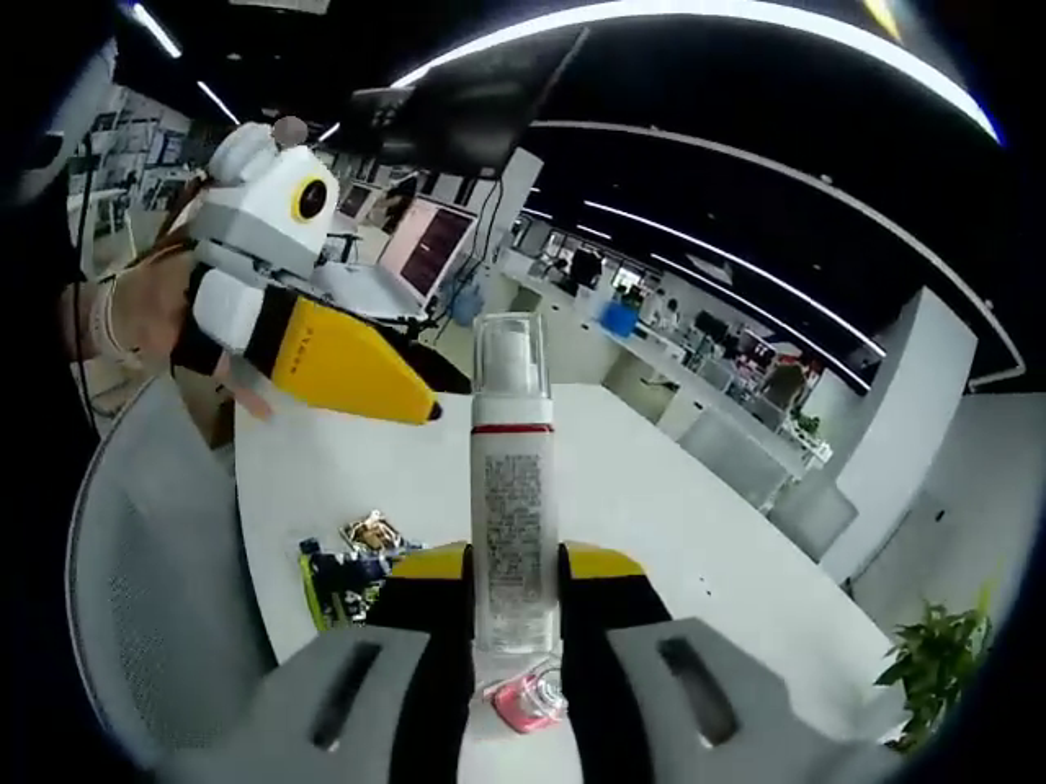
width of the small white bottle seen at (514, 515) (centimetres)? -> 2.4 cm wide.
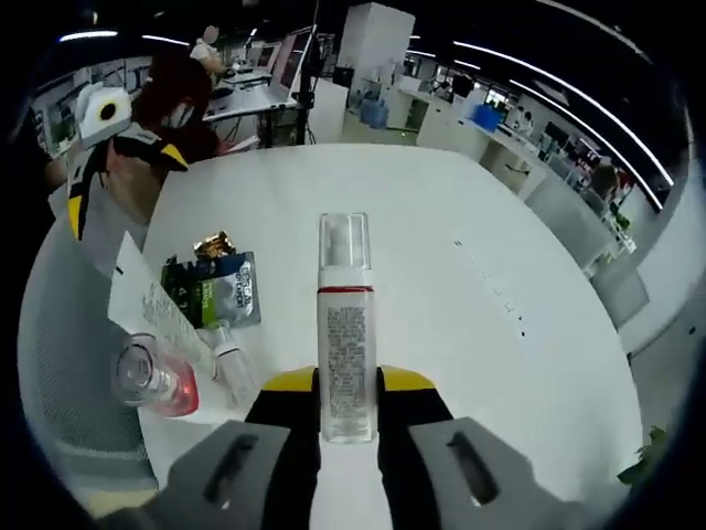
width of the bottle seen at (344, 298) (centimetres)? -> 2.5 cm wide.
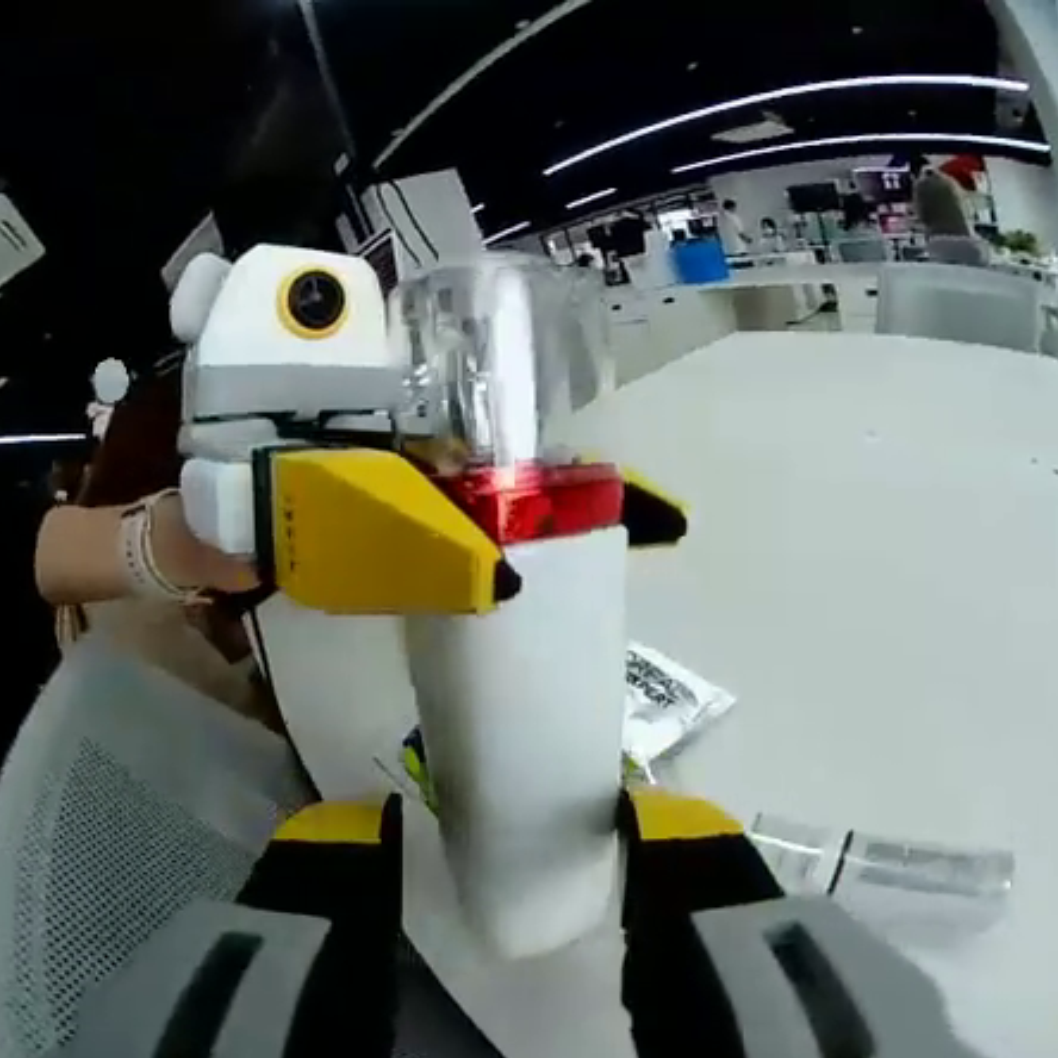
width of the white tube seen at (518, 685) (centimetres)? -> 4.0 cm wide.
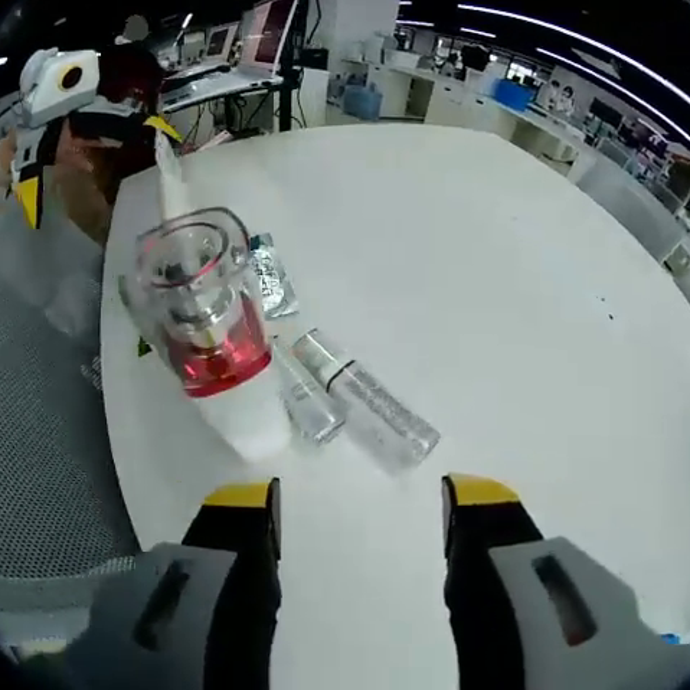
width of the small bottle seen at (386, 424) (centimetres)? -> 3.1 cm wide.
